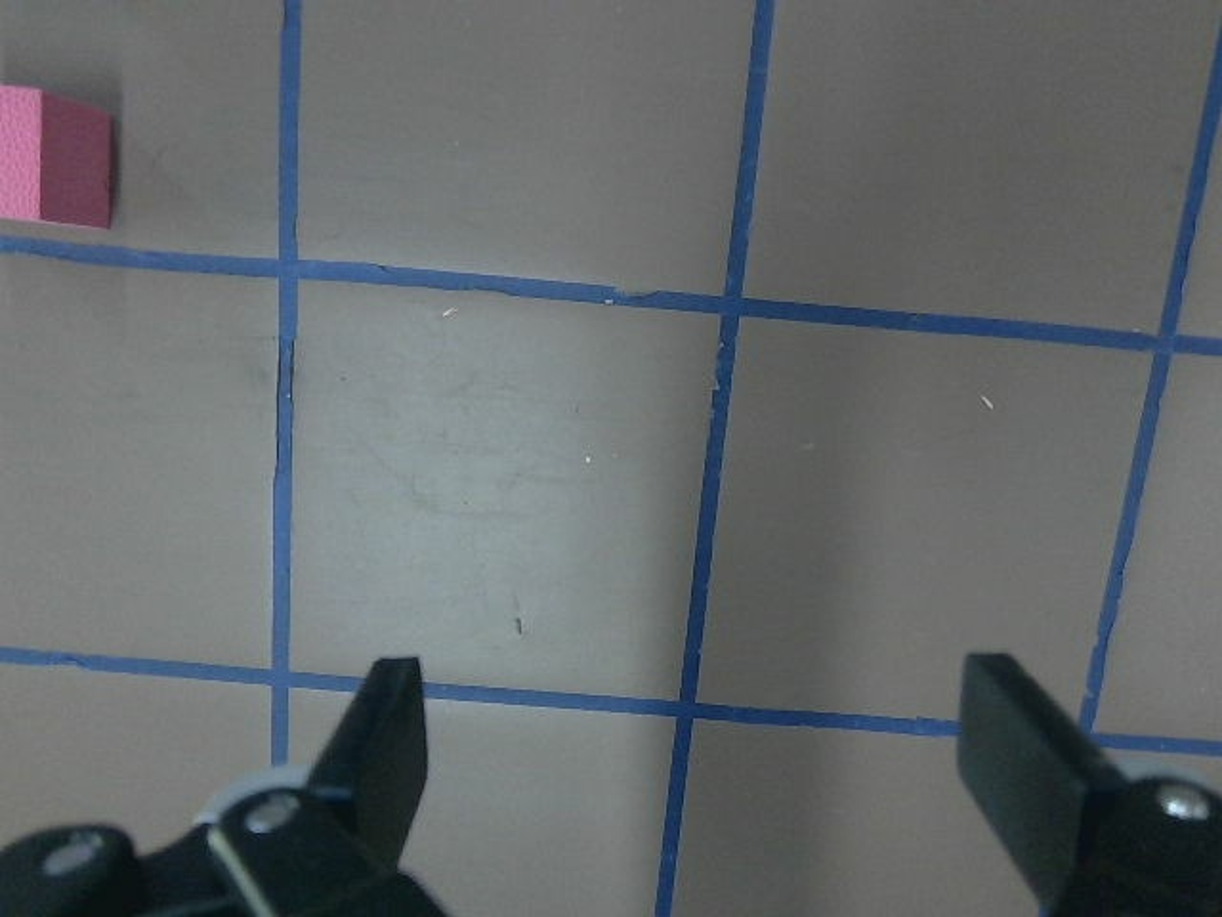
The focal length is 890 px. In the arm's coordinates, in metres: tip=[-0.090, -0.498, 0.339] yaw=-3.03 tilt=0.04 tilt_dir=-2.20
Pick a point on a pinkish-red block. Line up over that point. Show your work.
Pinkish-red block: pixel (52, 138)
Going straight down, the gripper lands at: (644, 417)
Gap right in the picture ≈ -0.281 m
Gap up in the picture ≈ 0.144 m
Picture right, in the arm's axes = (cos(yaw), sin(yaw)) = (cos(-3.03), sin(-3.03)) = (-0.994, -0.111)
Picture up, in the arm's axes = (-sin(yaw), cos(yaw)) = (0.111, -0.994)
Move = gap right × picture right + gap up × picture up = -0.281 × (-0.994, -0.111) + 0.144 × (0.111, -0.994) = (0.295, -0.112) m
Target = tip + move = (-0.090, -0.498) + (0.295, -0.112) = (0.205, -0.610) m
Distance to move = √(0.295² + (-0.112)²) = 0.316 m
Lined up to begin with (within 0.02 m)? 0.316 ≥ 0.02, so no
